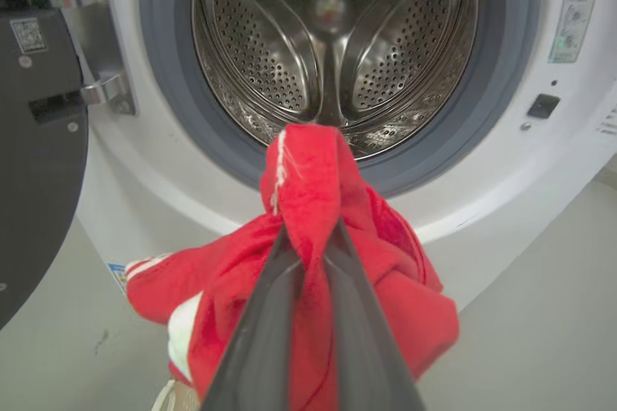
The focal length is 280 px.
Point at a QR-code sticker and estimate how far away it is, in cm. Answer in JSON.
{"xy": [29, 35], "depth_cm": 18.2}
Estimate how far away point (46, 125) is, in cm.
21.4
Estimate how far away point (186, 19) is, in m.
0.259
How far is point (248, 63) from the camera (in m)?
0.626
